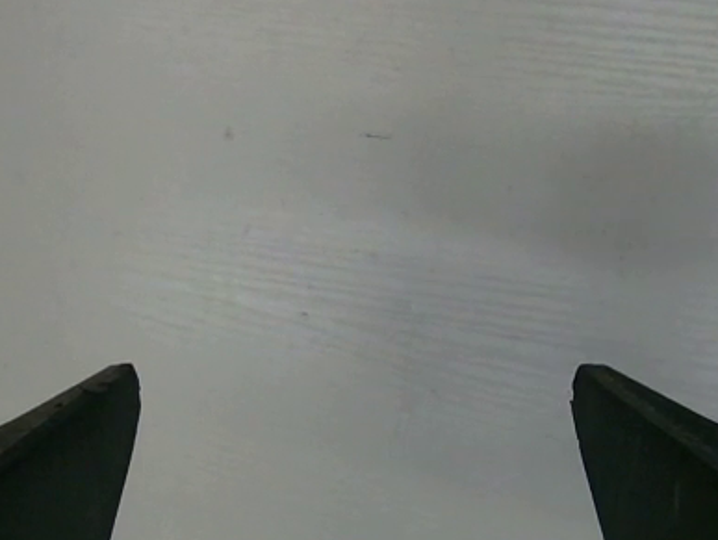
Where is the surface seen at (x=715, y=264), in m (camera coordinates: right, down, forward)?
(0.115, -0.002, 0.234)

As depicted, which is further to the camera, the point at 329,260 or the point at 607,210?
the point at 329,260

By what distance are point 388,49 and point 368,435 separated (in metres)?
0.15

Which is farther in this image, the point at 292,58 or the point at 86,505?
the point at 292,58

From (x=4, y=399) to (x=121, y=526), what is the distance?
3.26 inches

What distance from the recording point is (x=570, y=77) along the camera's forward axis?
9.31 inches

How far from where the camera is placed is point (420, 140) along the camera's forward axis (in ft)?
0.84

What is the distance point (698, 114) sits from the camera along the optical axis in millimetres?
227

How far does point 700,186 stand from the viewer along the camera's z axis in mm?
231

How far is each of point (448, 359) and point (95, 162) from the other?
0.544 feet

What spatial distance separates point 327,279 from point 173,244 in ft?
0.22

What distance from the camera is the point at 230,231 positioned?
290mm

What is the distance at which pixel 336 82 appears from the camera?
26.3cm

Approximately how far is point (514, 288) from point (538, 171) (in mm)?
42

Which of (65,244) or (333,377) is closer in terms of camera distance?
(333,377)

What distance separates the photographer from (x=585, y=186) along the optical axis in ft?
0.80

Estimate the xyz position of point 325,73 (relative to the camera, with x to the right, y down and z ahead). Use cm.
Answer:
(-1.2, -7.1, 26.4)

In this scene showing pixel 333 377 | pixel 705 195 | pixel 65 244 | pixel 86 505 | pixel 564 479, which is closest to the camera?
pixel 86 505

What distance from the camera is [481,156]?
25.2cm

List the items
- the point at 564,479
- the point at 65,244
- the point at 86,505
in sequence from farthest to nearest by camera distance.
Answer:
the point at 65,244
the point at 564,479
the point at 86,505

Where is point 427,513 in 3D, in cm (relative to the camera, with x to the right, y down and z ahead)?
(2.7, 9.6, 28.7)

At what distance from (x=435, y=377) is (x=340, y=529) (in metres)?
0.08

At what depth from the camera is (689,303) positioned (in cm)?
23.9
